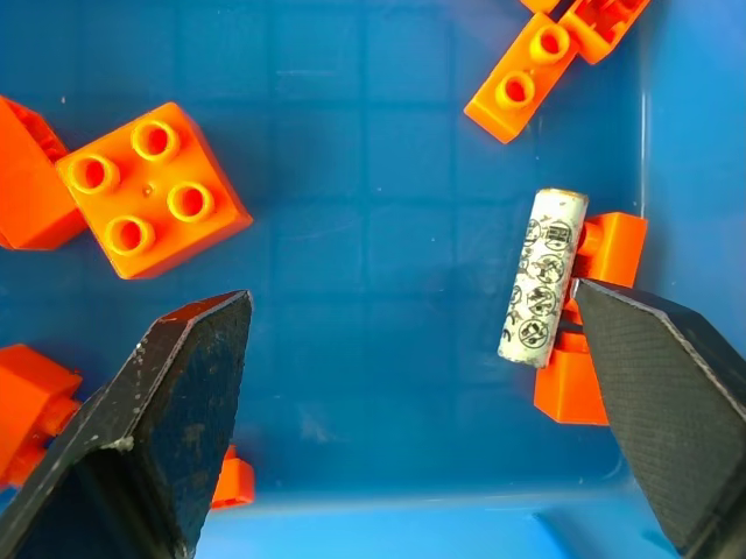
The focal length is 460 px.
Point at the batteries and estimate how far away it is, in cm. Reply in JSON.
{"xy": [539, 277], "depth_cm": 13.1}
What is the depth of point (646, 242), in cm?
14.2
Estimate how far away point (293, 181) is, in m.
0.136
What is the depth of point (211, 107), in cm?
13.3
